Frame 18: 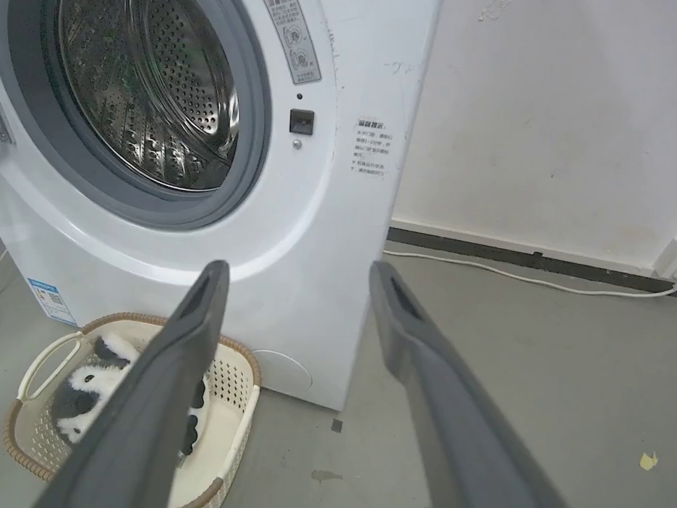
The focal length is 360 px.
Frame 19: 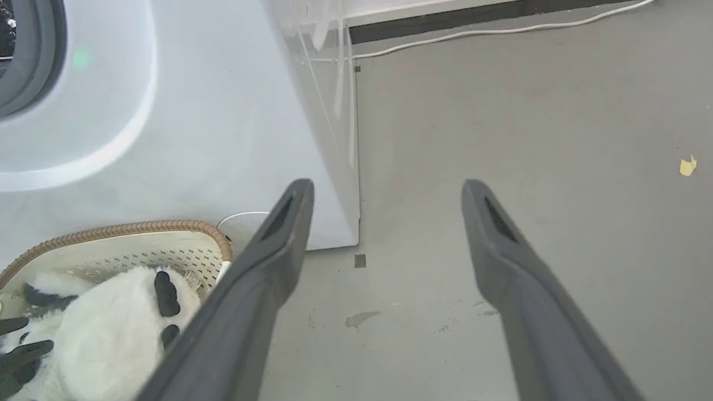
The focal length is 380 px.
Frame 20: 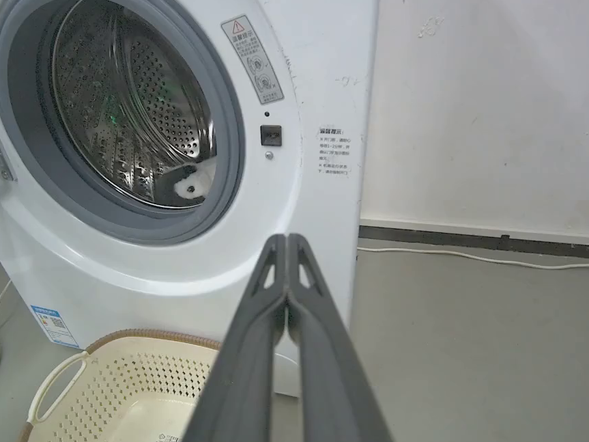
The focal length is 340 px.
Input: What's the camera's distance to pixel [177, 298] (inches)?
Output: 19.8 inches
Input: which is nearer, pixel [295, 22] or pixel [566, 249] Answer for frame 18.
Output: pixel [295, 22]
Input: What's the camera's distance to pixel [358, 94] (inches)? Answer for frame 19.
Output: 30.3 inches
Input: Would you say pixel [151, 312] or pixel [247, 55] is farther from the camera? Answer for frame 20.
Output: pixel [151, 312]
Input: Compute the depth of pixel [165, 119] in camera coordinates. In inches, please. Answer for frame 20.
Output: 19.7 inches
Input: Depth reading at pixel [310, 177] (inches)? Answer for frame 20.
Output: 14.5 inches
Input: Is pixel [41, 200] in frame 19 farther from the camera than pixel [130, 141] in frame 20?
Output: no
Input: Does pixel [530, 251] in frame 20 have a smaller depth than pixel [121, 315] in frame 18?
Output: no
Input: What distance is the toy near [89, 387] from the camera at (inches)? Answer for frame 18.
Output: 17.5 inches
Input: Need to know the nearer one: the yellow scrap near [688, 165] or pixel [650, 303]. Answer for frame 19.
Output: pixel [650, 303]
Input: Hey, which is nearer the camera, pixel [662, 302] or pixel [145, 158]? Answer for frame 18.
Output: pixel [145, 158]
